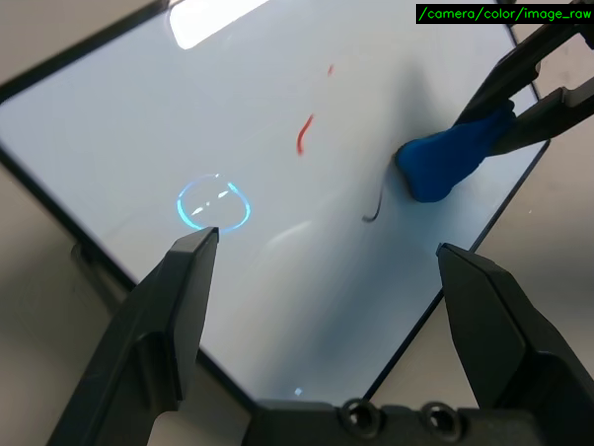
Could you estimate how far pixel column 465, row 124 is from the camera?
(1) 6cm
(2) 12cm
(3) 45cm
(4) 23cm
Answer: 4
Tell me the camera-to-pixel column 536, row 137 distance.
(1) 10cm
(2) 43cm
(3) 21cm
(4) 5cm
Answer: 3
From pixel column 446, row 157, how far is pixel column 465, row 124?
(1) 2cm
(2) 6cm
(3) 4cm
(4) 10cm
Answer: 1
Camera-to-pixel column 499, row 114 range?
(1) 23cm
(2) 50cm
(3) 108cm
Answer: 1
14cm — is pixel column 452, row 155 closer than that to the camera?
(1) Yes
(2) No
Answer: 2
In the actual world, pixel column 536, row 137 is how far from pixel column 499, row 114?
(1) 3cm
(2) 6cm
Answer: 1
